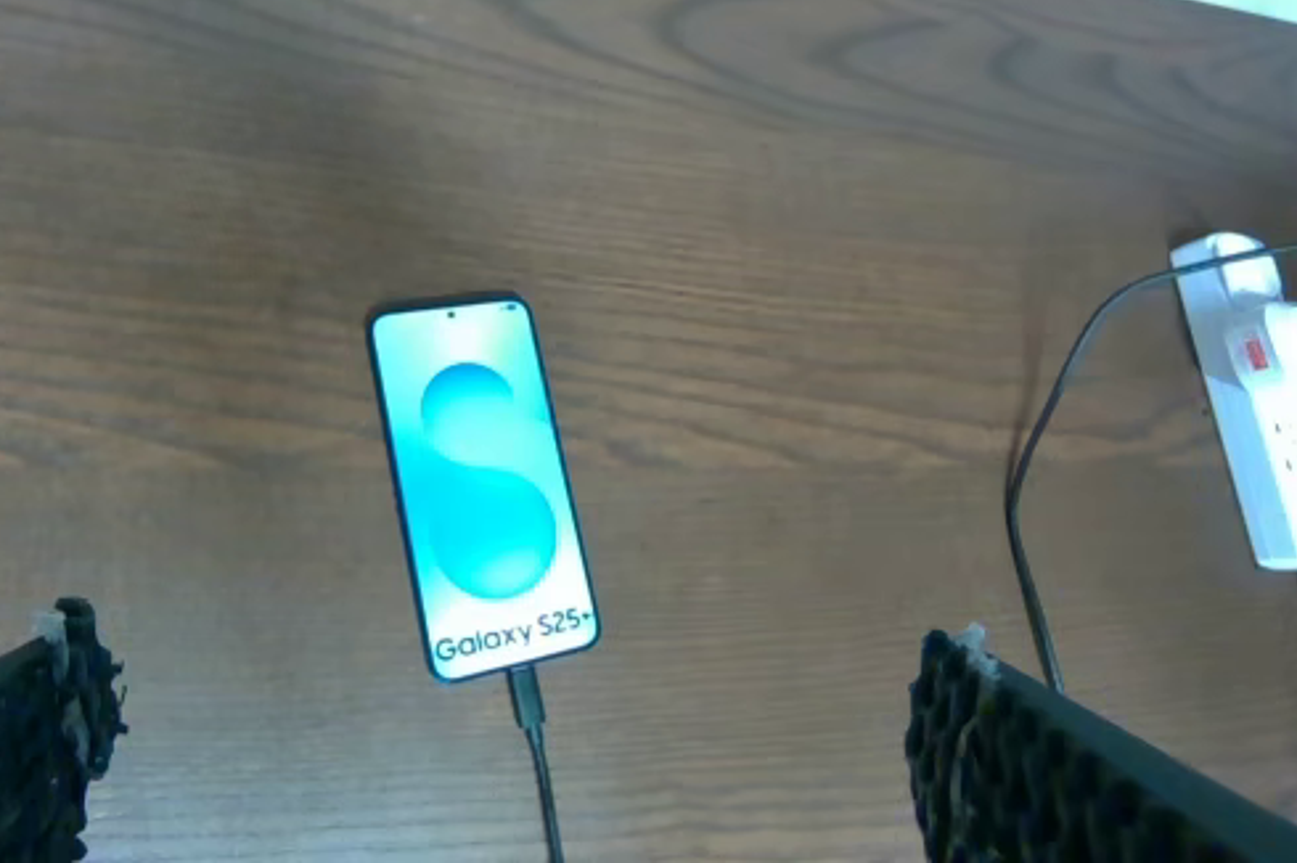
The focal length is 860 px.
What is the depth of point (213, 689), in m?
0.323
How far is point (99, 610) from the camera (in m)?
0.319
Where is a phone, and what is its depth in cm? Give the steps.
Pixel: (504, 596)
Edges: (444, 296), (517, 662)
Apparent size = sqrt((517 - 444)^2 + (662 - 296)^2) = 373 px
Actual size: about 15.9 cm
Depth = focal length * actual size / apparent size = 860 * 15.9 / 373 = 36.7 cm
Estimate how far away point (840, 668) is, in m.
0.403
